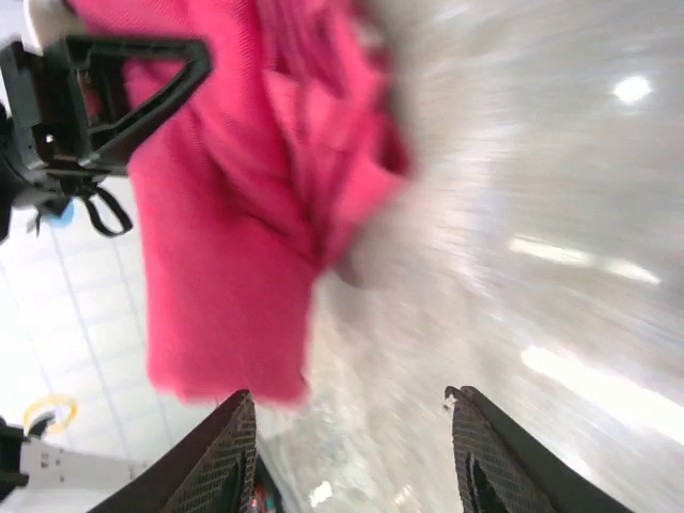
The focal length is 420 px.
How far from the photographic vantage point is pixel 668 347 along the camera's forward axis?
92 millimetres

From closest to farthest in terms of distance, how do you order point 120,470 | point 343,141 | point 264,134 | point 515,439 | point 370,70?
point 515,439, point 370,70, point 343,141, point 264,134, point 120,470

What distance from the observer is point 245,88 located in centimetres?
18.2

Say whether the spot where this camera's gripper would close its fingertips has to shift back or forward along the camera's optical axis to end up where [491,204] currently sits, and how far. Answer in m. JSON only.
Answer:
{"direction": "forward", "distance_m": 0.032}

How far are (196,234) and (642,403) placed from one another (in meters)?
0.17

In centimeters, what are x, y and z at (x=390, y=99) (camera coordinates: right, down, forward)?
(1.7, -5.9, 15.7)

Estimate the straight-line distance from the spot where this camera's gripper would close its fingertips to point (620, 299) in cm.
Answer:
6.8

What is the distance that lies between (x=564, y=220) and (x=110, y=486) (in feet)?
1.80

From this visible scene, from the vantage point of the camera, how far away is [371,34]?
15.3 centimetres

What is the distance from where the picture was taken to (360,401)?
0.803ft

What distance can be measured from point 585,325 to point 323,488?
0.32 m

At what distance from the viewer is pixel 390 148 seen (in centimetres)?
16.3

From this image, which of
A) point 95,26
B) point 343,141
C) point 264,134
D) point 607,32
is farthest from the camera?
point 95,26

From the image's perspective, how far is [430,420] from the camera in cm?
18.4

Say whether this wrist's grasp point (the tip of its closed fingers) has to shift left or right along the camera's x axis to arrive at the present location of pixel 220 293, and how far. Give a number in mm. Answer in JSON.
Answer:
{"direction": "left", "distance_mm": 55}

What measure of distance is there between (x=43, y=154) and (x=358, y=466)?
0.25 m

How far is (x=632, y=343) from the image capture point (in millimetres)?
99

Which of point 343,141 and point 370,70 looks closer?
point 370,70

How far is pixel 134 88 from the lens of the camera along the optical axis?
0.22 m

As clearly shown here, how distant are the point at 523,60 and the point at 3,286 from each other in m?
0.85

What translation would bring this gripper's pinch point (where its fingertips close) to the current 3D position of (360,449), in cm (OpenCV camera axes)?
(0.7, 8.5, 16.7)

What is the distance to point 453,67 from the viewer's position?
0.13m

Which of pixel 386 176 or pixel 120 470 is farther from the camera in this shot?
pixel 120 470

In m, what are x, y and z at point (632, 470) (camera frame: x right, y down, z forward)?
(0.073, 0.054, 0.106)

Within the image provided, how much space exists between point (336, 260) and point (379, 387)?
71 millimetres

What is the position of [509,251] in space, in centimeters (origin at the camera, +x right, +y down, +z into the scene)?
(4.8, -0.2, 12.5)

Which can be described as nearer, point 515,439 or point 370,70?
point 515,439
